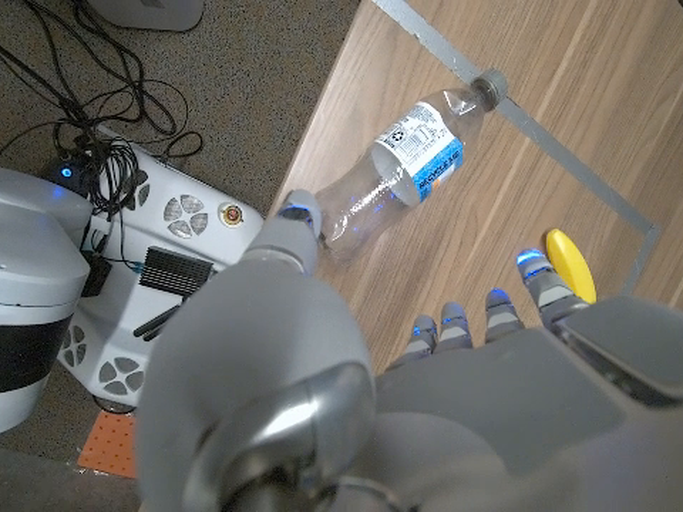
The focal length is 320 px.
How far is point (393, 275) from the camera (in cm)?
34.2
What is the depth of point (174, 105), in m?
0.986
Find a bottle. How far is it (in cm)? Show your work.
Pixel: (419, 151)
Edges: (385, 131), (436, 187)
Size in the image = sqrt((436 - 385)**2 + (187 - 131)**2) = 76 px
Actual size ~ 6.1 cm
Depth = focal length * actual size / size in the image = 320 * 6.1 / 76 = 25.7 cm
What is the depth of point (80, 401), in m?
1.108
